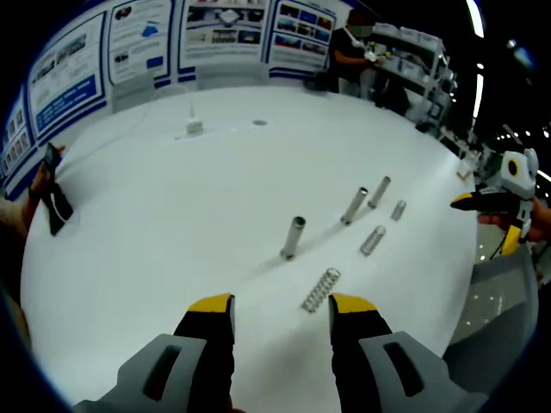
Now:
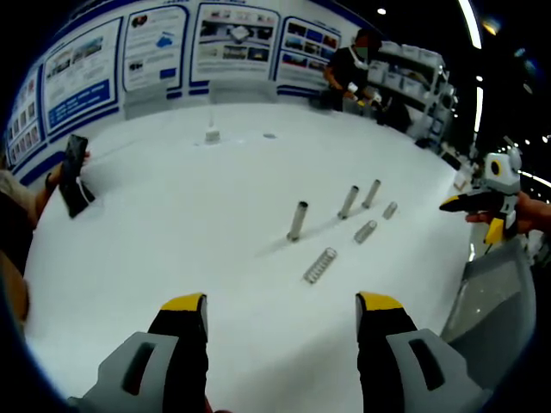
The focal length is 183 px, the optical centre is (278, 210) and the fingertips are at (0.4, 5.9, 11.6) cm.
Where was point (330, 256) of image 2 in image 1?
[333, 278]
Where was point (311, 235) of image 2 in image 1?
[309, 249]
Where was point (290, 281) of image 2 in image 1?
[286, 311]
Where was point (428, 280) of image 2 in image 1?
[437, 291]
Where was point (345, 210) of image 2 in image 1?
[350, 215]
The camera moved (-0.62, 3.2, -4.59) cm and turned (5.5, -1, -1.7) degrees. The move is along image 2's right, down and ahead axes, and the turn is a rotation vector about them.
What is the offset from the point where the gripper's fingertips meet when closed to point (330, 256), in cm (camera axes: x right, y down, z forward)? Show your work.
Same point in image 1: (333, 278)
Lens distortion: small
Corrected for the turn = (333, 278) rotated by (-5.5, 1, 1.7) degrees = (337, 301)
Disparity in y = 301 - 256 = 45 px
Pixels from centre = 301 - 210 = 91 px
Depth = (focal length * move down - pixels from centre * move ahead) / disparity = (183 * 3.2 - 91 * (-4.59)) / 45 = (585.6 - (-417.69)) / 45 = 1003.29 / 45 = 22.3 cm
Right of the camera ≈ 6.6 cm
Down from the camera ≈ 5.9 cm
From the fingertips = (right, down, depth) - fingertips = (6.6, 5.9, 22.3) - (0.4, 5.9, 11.6) = (6.2, 0.0, 10.7) cm
Between the fingers? no
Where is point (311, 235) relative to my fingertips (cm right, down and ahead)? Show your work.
Same point in image 1: (309, 249)
Lens distortion: small
Corrected for the turn = (309, 249) rotated by (-5.5, 1, 1.7) degrees = (312, 269)
Disparity in y = 269 - 235 = 34 px
Pixels from centre = 269 - 210 = 59 px
Depth = (focal length * move down - pixels from centre * move ahead) / disparity = (183 * 3.2 - 59 * (-4.59)) / 34 = (585.6 - (-270.81)) / 34 = 856.41 / 34 = 25.2 cm
Right of the camera = (x - centre x) * depth / focal length = (311 - 278) * 25.2 / 183 = 4.5 cm
Down from the camera = (y - centre y) * depth / focal length = (235 - 210) * 25.2 / 183 = 3.4 cm
From the fingertips = (right, down, depth) - fingertips = (4.5, 3.4, 25.2) - (0.4, 5.9, 11.6) = (4.1, -2.5, 13.6) cm
Between the fingers? no
